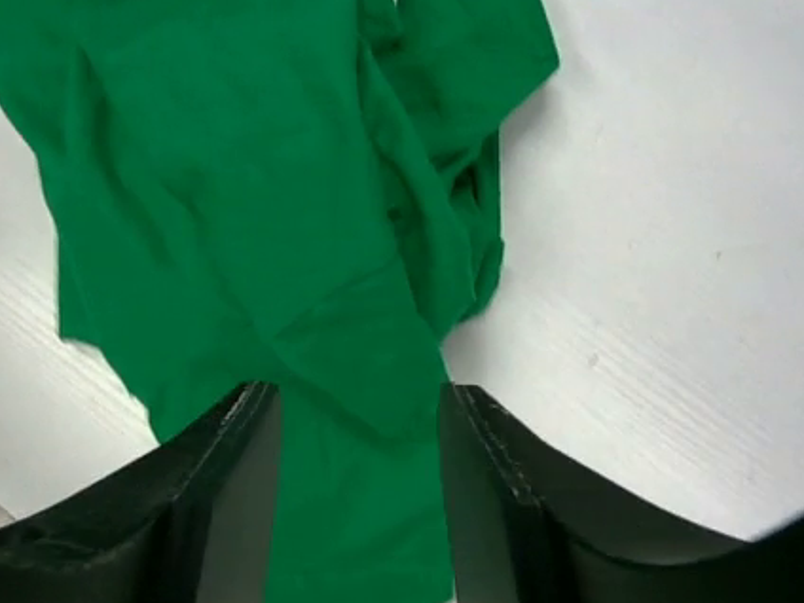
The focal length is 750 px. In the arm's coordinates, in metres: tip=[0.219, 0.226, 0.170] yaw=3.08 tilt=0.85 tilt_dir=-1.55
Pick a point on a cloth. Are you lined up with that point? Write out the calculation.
Cloth: pixel (264, 141)
Where the gripper would land if lowered vertically: (395, 349)
Error right in the image: about -0.043 m
Error up in the image: about 0.074 m
Image right, in the arm's axes = (cos(yaw), sin(yaw)) = (cos(3.08), sin(3.08)) = (-0.998, 0.062)
Image up, in the arm's axes = (-sin(yaw), cos(yaw)) = (-0.062, -0.998)
Move = error right * image right + error up * image up = -0.043 * (-0.998, 0.062) + 0.074 * (-0.062, -0.998) = (0.038, -0.077) m
Target = tip + move = (0.219, 0.226) + (0.038, -0.077) = (0.257, 0.149) m
Distance to move = sqrt(0.038^2 + (-0.077)^2) = 0.086 m
Lined up (within 0.02 m)? 0.086 >= 0.02, so no
